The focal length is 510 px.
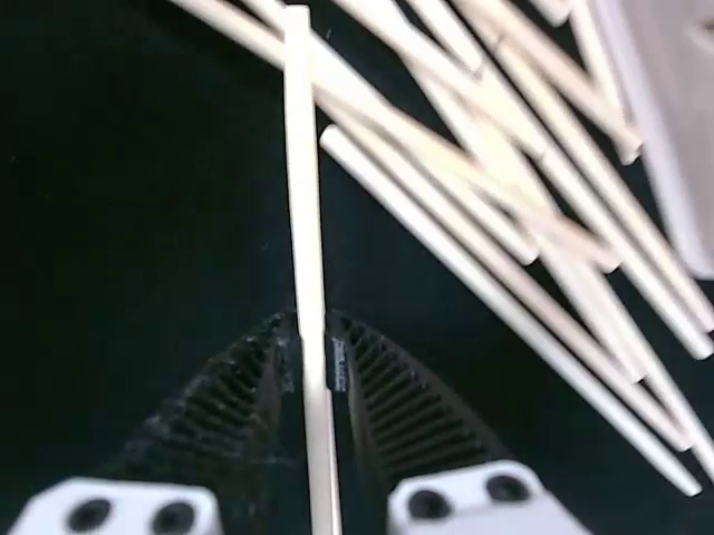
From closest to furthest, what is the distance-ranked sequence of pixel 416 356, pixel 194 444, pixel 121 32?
pixel 194 444, pixel 121 32, pixel 416 356

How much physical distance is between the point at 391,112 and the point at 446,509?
102mm

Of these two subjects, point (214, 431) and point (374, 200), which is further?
point (374, 200)

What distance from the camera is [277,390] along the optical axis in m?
0.106

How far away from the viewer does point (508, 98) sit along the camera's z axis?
145 millimetres

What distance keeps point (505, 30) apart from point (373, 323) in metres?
0.092

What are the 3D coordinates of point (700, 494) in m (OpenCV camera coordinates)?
(0.136, 0.091, 0.195)

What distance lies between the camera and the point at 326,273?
152mm

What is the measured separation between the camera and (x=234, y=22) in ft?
0.426

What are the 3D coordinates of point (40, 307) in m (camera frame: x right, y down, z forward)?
(-0.087, 0.013, 0.143)

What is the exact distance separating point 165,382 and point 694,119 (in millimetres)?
164

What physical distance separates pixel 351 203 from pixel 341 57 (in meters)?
0.040

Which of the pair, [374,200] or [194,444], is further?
[374,200]

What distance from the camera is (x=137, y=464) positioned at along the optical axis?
82 millimetres

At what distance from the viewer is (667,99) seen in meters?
0.137

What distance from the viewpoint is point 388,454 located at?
0.088 m

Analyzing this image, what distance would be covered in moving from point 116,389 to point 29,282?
0.039 metres

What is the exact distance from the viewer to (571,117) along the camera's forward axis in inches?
5.91

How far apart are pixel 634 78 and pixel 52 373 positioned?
18.7 centimetres

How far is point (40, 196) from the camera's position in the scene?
0.445 ft

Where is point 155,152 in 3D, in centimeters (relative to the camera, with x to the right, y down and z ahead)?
(-5.2, -2.9, 13.7)

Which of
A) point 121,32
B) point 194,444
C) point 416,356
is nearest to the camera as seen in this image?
point 194,444

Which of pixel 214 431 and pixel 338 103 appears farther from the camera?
pixel 338 103
